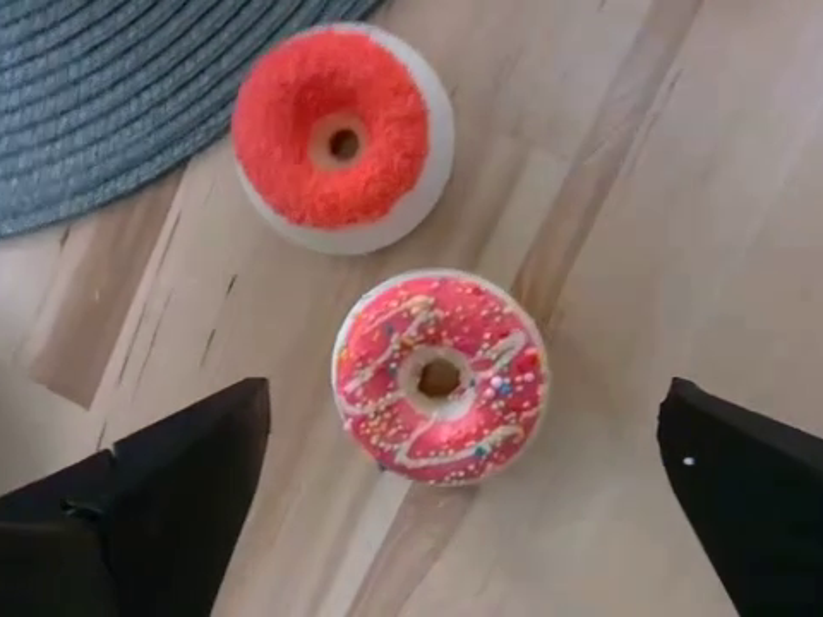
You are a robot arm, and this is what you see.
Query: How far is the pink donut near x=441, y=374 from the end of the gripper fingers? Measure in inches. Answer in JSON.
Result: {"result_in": 0.9}
